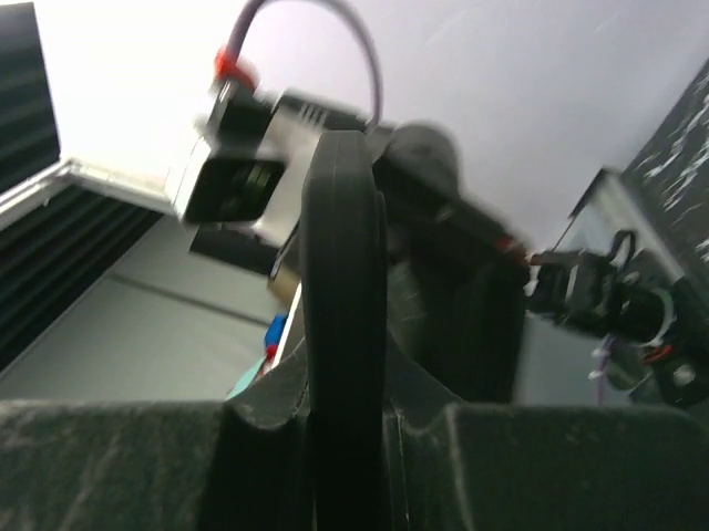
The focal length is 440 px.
[request] Tell me if the surface at 99,251 is farther away than the surface at 222,148. (yes/no)
[reply] yes
[request] Is the surface at 186,285 nearer to the camera than the surface at 61,379, or the other way round?
[reply] the surface at 61,379
[request] Camera-wise, the surface at 143,51 or the surface at 176,349, which is closer?
[reply] the surface at 143,51
[request] Not the pixel distance, the real one: how far is the surface at 143,51 from the surface at 99,251?
[reply] 10.0 feet
[request] Between the surface at 222,148 and the surface at 193,498, what's the distance?
[reply] 0.5 feet
[request] For this image, is the surface at 193,498 less than 0.05 feet away from the camera? (yes/no)
[reply] no
[request] If I drew a straight line from the surface at 176,349 to the surface at 186,285, how long would it be?
[reply] 1.9 feet
